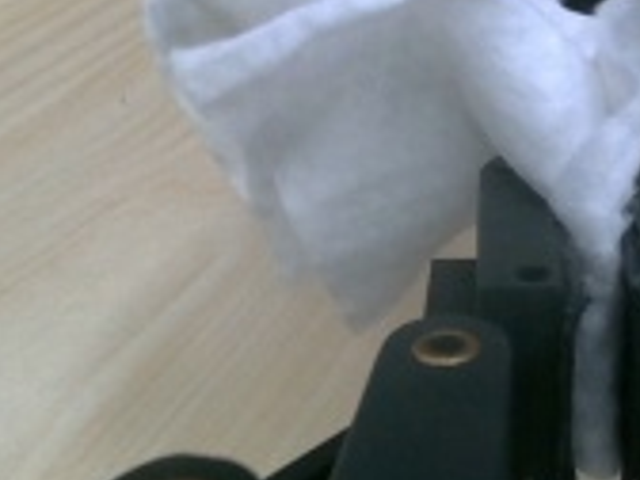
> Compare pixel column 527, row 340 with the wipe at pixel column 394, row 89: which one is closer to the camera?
The nearer one is pixel column 527, row 340.
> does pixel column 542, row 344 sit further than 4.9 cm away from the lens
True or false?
True
